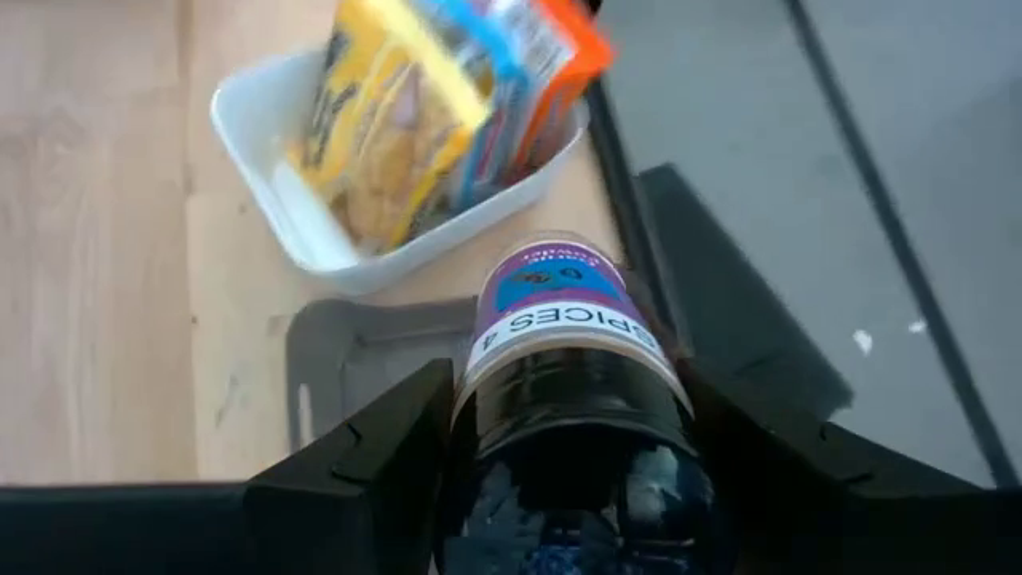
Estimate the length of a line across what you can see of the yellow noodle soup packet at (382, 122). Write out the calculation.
Real span ≈ 11.3 cm
Edges: (327, 54), (444, 200)
Apparent span = sqrt((444 - 327)^2 + (200 - 54)^2) = 187 px
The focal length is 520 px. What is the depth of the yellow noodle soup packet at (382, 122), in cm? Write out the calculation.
Depth = focal length * real span / apparent span = 520 * 11.3 / 187 = 31.4 cm
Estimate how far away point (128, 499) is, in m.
0.034
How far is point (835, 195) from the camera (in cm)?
139.4
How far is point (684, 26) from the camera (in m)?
1.532
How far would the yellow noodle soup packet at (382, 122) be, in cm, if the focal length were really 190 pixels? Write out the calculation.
Depth = focal length * real span / apparent span = 190 * 11.3 / 187 = 11.5 cm
